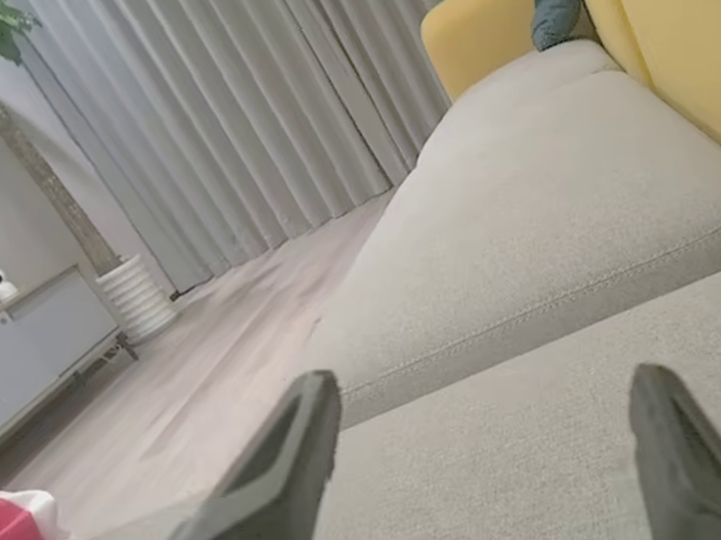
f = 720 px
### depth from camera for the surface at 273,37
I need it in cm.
About 393.3 centimeters.

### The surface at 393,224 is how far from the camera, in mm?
About 1173 millimeters.

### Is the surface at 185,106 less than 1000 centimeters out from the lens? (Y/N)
Y.

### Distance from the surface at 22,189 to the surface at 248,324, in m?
About 1.631 meters.

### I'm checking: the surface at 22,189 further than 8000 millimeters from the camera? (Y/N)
N.

